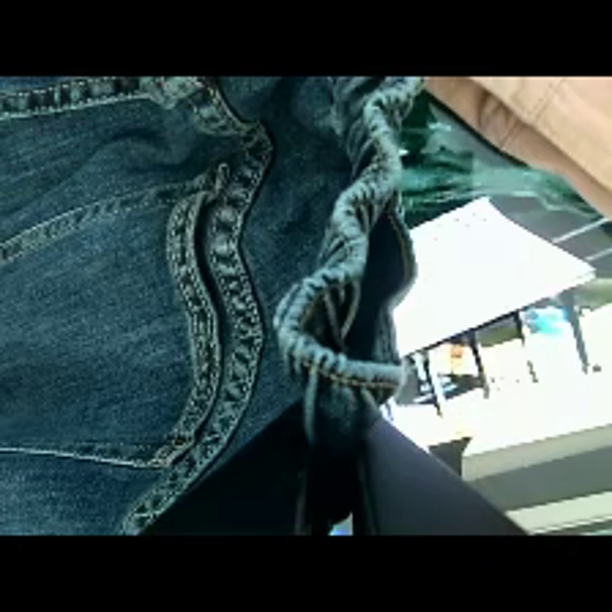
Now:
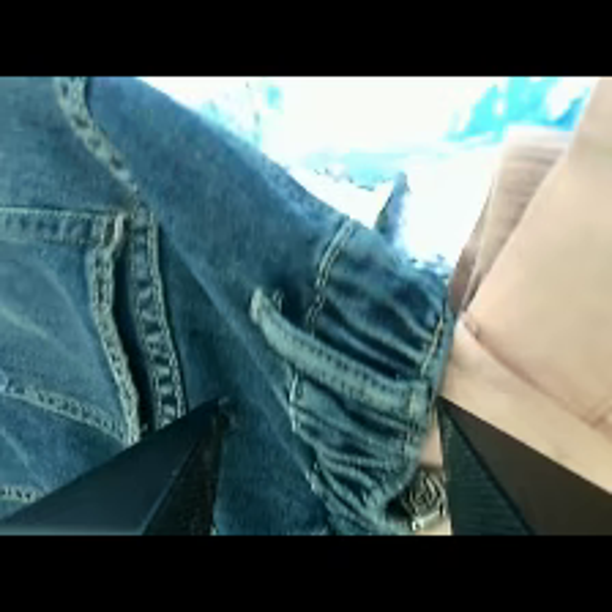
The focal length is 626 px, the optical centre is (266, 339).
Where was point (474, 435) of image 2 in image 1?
on the gripper
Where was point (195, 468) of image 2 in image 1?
on the gripper
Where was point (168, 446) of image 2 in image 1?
on the gripper
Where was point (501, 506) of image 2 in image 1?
on the gripper
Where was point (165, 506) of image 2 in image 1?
on the gripper
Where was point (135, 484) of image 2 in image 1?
on the gripper
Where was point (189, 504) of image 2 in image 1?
on the gripper
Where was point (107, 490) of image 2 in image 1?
on the gripper
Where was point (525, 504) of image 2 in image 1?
on the gripper
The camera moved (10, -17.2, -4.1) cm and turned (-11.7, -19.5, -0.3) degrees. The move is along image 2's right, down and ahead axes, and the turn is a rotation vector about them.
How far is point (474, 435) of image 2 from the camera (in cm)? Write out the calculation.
Same point in image 1: it moves with the camera, so can't triangulate
Depth ≈ 13.7 cm
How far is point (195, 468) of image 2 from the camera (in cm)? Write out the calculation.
Same point in image 1: it moves with the camera, so can't triangulate
Depth ≈ 13.6 cm
